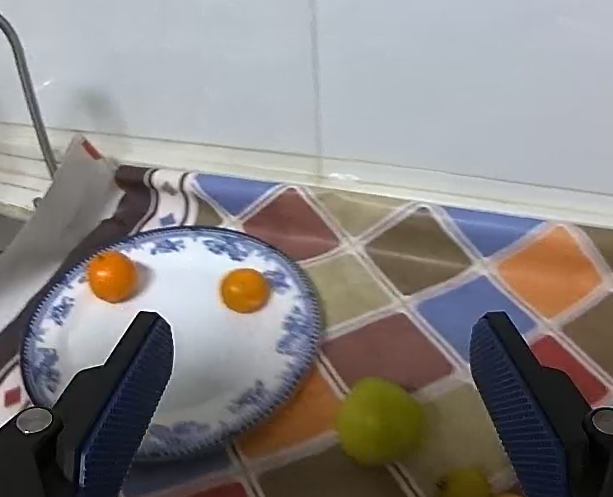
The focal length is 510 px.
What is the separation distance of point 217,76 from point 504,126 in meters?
0.24

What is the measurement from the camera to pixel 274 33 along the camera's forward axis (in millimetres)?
368

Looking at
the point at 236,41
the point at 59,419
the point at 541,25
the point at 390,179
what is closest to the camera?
the point at 59,419

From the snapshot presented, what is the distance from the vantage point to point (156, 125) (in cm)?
46.4

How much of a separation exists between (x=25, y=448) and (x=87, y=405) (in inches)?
0.60

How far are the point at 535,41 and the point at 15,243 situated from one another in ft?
1.44

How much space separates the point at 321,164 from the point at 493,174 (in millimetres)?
146

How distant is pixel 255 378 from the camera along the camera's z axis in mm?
317

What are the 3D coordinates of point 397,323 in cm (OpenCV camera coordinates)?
(6.4, 5.5, 35.8)

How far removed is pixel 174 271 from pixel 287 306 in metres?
0.11

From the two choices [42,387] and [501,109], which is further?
[501,109]

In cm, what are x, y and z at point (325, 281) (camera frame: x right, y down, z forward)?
(1.4, 2.6, 39.8)

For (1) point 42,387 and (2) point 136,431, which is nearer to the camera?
(2) point 136,431

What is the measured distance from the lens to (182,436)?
281 millimetres

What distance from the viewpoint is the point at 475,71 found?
0.34 metres

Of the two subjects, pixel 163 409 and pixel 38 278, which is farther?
pixel 38 278

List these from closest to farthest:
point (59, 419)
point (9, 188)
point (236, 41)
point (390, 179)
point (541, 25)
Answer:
point (59, 419) < point (541, 25) < point (236, 41) < point (390, 179) < point (9, 188)

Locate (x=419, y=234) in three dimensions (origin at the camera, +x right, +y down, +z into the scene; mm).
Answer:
(89, -10, 396)

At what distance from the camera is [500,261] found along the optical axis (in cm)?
38.2

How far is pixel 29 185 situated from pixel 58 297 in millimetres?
239

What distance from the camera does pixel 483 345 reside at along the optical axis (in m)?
0.11

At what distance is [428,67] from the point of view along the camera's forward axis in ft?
1.14

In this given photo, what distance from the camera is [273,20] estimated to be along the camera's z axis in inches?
14.24
